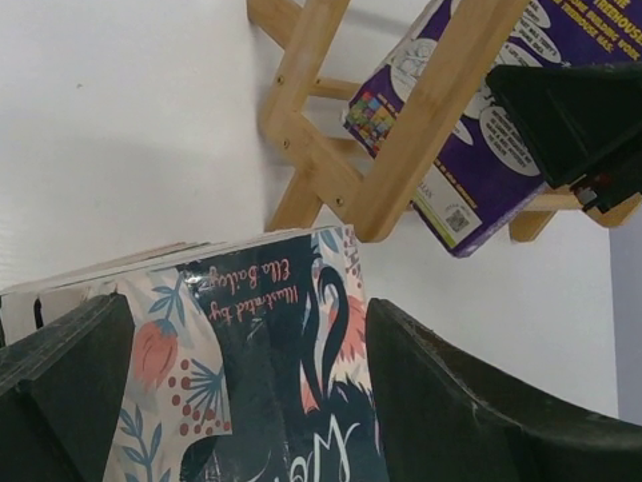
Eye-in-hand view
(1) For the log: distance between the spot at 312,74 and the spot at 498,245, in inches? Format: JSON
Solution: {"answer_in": 13.3}
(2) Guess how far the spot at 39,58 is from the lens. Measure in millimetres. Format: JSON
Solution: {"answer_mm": 338}
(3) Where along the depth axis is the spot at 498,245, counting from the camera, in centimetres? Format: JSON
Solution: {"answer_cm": 65.3}
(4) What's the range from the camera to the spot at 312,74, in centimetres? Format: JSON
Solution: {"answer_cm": 40.8}
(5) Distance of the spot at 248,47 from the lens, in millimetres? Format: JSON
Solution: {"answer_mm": 447}
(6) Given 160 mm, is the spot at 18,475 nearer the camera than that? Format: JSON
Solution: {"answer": true}
